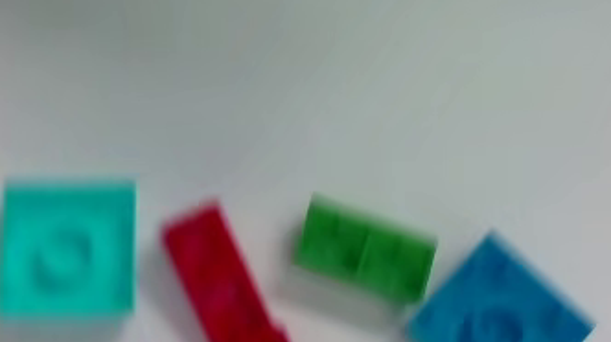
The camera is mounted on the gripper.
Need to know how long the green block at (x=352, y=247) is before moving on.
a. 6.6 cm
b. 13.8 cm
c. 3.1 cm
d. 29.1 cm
c
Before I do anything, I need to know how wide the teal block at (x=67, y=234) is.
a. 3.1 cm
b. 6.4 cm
a
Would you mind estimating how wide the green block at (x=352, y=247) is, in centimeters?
1.6 cm
